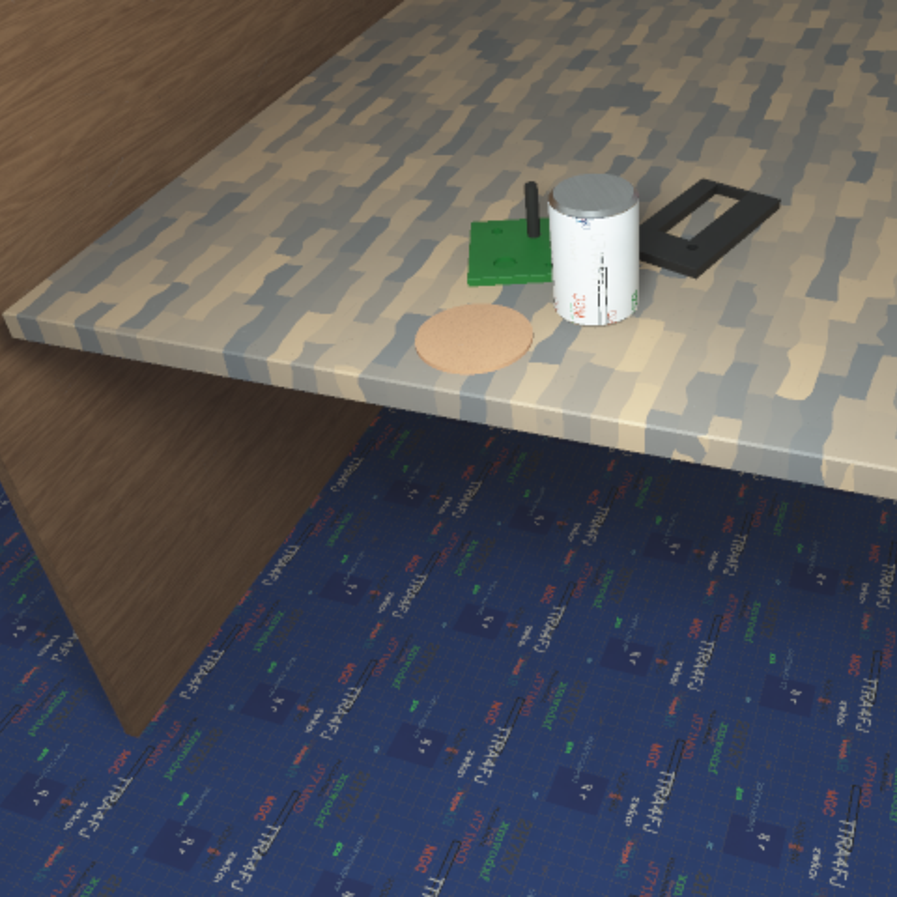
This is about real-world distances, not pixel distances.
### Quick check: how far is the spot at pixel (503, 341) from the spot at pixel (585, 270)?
9 cm

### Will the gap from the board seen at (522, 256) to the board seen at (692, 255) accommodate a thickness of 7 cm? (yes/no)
No

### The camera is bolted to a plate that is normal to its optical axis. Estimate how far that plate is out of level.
51 deg

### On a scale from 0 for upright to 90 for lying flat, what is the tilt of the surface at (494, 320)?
90 deg

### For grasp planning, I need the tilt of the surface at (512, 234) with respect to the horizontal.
0 deg

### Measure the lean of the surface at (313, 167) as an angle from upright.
90 deg

